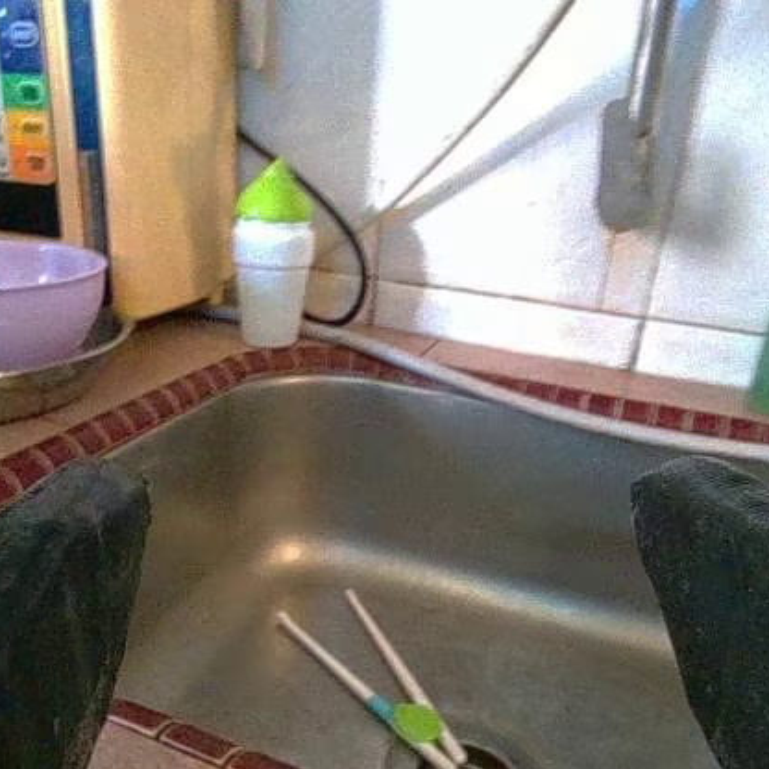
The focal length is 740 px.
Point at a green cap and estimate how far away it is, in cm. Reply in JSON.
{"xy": [274, 198], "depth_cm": 46.2}
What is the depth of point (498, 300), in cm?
52.6
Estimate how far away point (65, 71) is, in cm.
41.3
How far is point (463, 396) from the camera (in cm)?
46.2
